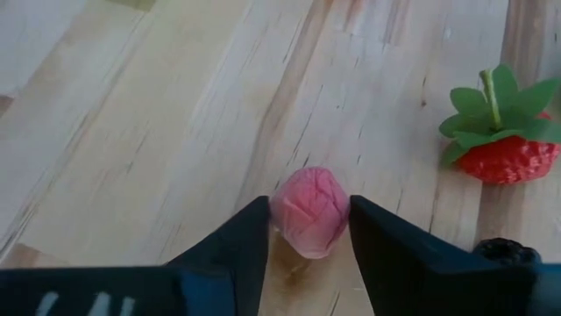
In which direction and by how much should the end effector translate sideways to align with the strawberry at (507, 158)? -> Right by 6.9 centimetres
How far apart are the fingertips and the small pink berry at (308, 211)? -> 1.4 centimetres
